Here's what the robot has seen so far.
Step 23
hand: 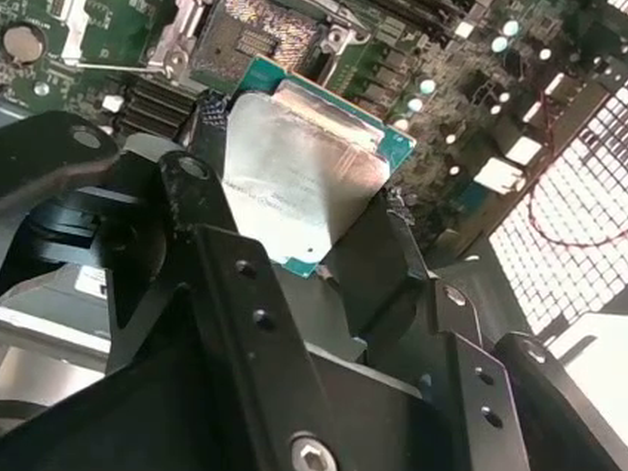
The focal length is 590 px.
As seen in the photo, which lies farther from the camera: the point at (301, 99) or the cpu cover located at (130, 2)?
the cpu cover located at (130, 2)
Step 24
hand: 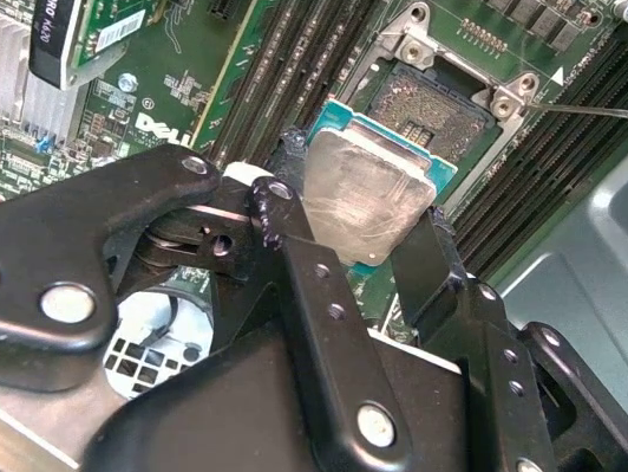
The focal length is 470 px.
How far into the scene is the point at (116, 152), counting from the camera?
approximately 22.1 centimeters
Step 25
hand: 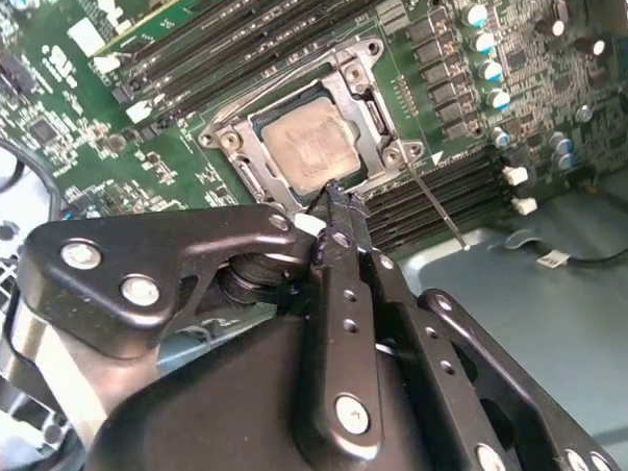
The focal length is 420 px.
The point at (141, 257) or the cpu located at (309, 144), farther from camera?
the cpu located at (309, 144)
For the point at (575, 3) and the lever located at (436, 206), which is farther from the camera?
the lever located at (436, 206)
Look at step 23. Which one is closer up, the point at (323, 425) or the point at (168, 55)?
the point at (323, 425)
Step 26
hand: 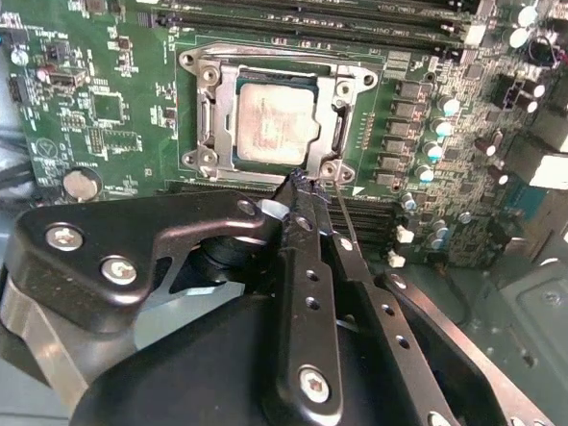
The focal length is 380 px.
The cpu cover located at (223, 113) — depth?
approximately 20.3 centimeters
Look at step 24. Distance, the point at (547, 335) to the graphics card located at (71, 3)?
approximately 14.4 centimeters
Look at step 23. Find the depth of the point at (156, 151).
approximately 11.6 centimeters
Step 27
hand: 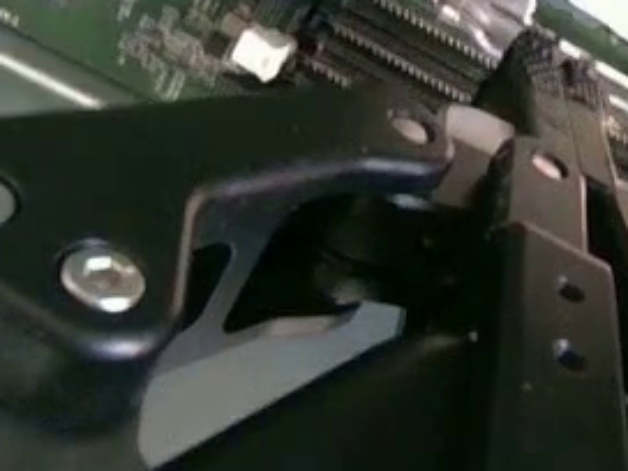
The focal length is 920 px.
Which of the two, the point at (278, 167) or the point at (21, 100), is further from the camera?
the point at (21, 100)
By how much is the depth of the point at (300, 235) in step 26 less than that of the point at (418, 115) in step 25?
9.2 centimeters
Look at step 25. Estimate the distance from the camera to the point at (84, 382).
approximately 6.2 centimeters
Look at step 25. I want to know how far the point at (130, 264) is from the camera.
approximately 7.3 centimeters
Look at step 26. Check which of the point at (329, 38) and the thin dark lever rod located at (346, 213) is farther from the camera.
the thin dark lever rod located at (346, 213)
